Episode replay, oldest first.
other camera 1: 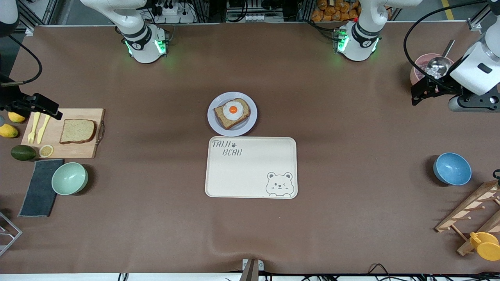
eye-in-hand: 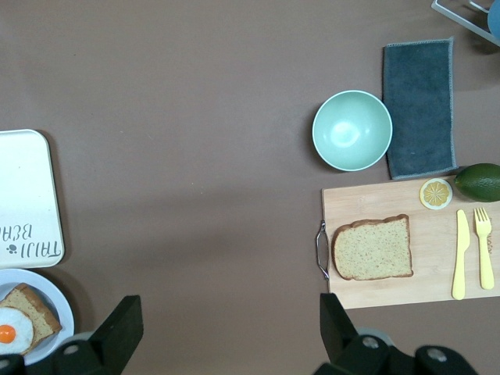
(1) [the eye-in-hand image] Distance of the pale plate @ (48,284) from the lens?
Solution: The range from the camera to the pale plate @ (48,284) is 22.2 in.
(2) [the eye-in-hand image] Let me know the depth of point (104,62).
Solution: Point (104,62) has a depth from the camera of 21.6 in.
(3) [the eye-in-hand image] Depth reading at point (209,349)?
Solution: Seen from the camera, point (209,349) lies at a depth of 23.9 in.
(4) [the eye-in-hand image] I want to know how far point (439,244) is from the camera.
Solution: The camera sees point (439,244) at a depth of 22.2 in.
